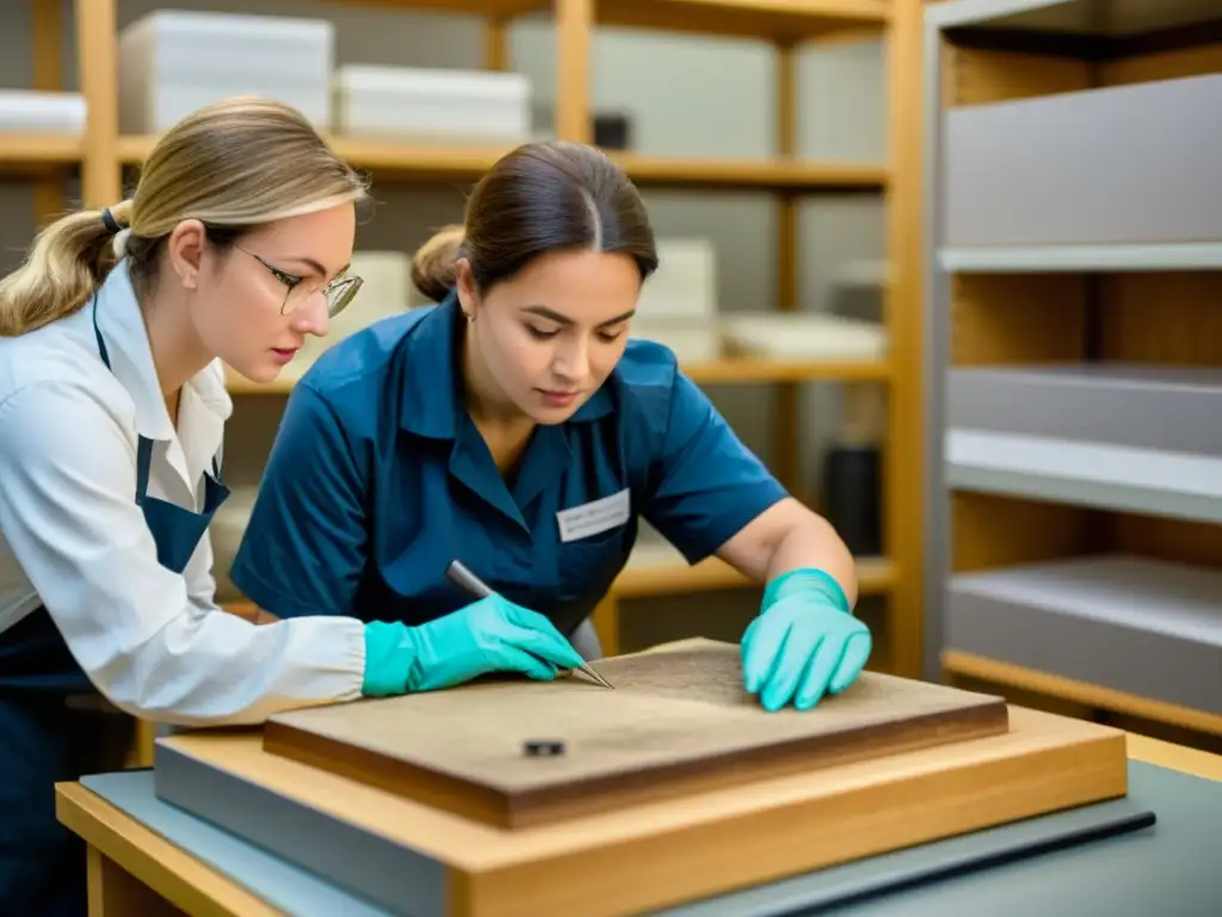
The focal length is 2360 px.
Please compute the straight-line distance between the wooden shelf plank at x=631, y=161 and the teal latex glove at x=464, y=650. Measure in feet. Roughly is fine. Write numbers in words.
five feet

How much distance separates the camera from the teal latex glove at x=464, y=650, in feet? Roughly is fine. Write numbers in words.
six feet

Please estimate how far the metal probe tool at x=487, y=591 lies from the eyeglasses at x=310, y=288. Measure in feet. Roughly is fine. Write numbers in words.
one foot

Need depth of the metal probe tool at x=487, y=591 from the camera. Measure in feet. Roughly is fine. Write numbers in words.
seven feet

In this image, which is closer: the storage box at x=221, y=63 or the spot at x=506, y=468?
the spot at x=506, y=468

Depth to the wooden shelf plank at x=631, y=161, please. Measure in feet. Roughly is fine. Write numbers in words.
eleven feet

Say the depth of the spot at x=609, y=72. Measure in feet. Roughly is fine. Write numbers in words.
twelve feet

